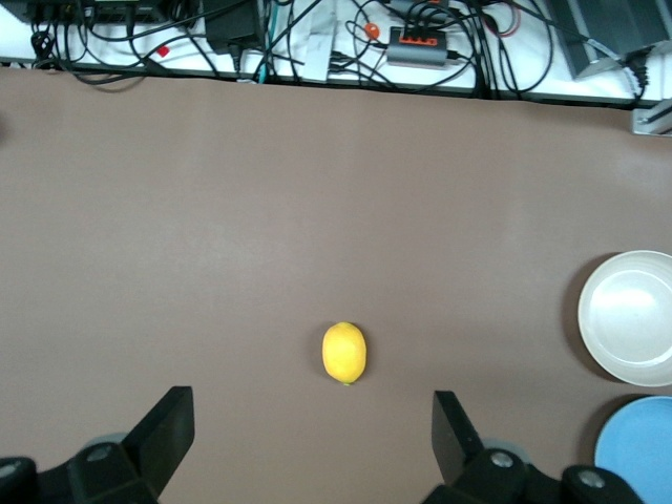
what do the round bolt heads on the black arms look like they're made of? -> shiny metal
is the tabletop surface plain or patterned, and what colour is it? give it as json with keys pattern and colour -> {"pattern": "plain", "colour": "brownish beige"}
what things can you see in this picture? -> there's a yellow lemon, a white dish, a blue dish, two black robot arm parts and a tangle of cables on a brownish table.
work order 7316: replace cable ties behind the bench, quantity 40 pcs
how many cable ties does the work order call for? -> the work order calls for 40 pcs.
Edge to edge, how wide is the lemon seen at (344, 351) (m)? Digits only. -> 0.064
